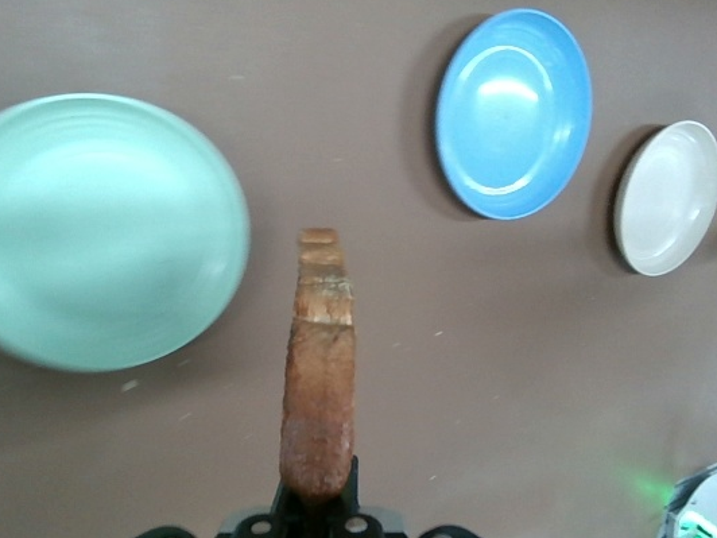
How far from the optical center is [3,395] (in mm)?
386

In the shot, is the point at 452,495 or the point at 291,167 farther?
the point at 452,495

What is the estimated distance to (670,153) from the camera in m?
0.68

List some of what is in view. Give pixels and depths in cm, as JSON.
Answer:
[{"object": "slice", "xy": [321, 363], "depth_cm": 12.4}]

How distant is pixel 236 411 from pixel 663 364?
69.0 cm

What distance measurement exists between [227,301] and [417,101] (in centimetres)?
25.4

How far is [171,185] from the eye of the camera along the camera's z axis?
399 millimetres

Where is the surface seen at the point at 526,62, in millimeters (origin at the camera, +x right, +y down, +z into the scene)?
(170, -208, 535)

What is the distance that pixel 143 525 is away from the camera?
0.47m

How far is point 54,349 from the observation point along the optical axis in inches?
14.97

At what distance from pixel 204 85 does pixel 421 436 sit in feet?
1.44

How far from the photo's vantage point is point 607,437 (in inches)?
31.52

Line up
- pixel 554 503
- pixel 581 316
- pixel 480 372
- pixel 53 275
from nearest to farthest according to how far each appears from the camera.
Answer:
pixel 53 275 < pixel 480 372 < pixel 581 316 < pixel 554 503

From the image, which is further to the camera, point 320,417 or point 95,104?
point 95,104

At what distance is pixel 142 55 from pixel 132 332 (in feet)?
0.68

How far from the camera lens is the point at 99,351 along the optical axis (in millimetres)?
397

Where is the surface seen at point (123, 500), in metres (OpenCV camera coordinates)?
(-0.209, 0.206, 0.452)

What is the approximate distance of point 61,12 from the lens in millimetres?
348
